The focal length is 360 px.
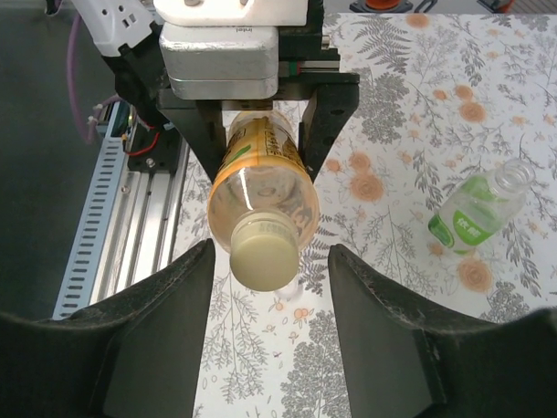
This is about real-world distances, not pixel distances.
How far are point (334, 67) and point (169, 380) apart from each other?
0.160 metres

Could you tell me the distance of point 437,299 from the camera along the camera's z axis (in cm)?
43.2

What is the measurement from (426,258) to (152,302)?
43.0 centimetres

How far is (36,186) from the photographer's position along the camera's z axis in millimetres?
504

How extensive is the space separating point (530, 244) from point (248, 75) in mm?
479

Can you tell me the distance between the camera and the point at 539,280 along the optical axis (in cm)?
44.1

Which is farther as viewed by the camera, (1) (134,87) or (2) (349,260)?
(1) (134,87)

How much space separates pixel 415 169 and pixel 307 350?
28.9cm

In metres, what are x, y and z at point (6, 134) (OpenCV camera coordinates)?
(-0.420, -0.115, 0.543)

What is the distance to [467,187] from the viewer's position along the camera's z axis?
1.202 ft

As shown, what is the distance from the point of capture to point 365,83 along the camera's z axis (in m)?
0.581

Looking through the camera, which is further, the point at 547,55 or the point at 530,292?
the point at 547,55

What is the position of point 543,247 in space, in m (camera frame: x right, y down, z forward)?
(0.339, 0.050, 0.459)

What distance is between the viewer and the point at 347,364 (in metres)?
0.112

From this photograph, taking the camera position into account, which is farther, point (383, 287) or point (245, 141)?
point (245, 141)

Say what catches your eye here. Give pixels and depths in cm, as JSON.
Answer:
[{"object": "pale round bottle cap", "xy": [265, 254], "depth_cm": 14.8}, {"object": "white-green label", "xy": [467, 226], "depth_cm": 38.0}]

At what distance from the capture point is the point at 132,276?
44.9cm

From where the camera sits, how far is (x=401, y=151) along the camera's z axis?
52.4 cm
